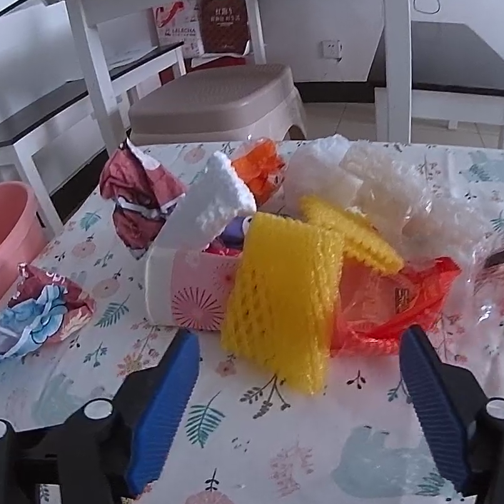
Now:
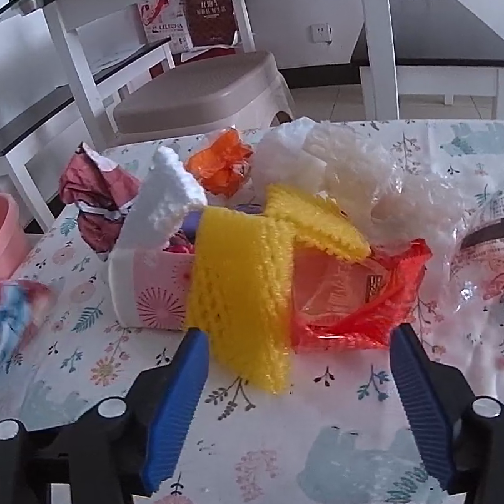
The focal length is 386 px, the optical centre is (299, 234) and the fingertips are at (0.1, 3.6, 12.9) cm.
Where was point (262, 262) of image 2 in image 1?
[314, 268]
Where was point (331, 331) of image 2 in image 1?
[372, 336]
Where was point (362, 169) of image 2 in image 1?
[397, 189]
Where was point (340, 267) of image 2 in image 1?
[370, 278]
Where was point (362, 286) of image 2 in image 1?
[391, 297]
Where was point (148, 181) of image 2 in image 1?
[199, 183]
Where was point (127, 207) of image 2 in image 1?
[169, 207]
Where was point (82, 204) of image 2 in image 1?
[120, 200]
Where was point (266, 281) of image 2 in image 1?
[317, 286]
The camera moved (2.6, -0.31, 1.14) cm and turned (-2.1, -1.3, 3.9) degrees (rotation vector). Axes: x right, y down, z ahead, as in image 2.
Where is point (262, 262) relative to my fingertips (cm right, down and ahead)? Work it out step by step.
Match in image 1: (314, 268)
Lens distortion: small
With the camera's turn undone = (314, 268) rotated by (2.1, 1.3, -3.9) degrees = (325, 252)
Disparity in x = 325 - 262 = 63 px
Pixels from centre = 325 - 299 = 26 px
Depth = (focal length * move right - pixels from centre * move ahead) / disparity = (386 * 2.6 - 26 * 1.14) / 63 = (1003.6 - 29.64) / 63 = 973.96 / 63 = 15.5 cm
Right of the camera = (x - centre x) * depth / focal length = (262 - 299) * 15.5 / 386 = -1.5 cm
Down from the camera = (y - centre y) * depth / focal length = (262 - 234) * 15.5 / 386 = 1.1 cm
Offset = (right, down, depth) - fingertips = (-1.5, 1.1, 15.5) - (0.1, 3.6, 12.9) = (-1.6, -2.5, 2.6) cm
Between the fingers? no
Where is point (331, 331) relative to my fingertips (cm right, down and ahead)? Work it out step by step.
Match in image 1: (372, 336)
Lens distortion: small
With the camera's turn undone = (372, 336) rotated by (2.1, 1.3, -3.9) degrees = (387, 316)
Disparity in x = 387 - 331 = 56 px
Pixels from centre = 387 - 299 = 88 px
Depth = (focal length * move right - pixels from centre * move ahead) / disparity = (386 * 2.6 - 88 * 1.14) / 56 = (1003.6 - 100.32) / 56 = 903.28 / 56 = 16.1 cm
Right of the camera ~ 1.4 cm
Down from the camera ~ 4.2 cm
Offset = (right, down, depth) - fingertips = (1.4, 4.2, 16.1) - (0.1, 3.6, 12.9) = (1.3, 0.6, 3.2) cm
Between the fingers? no
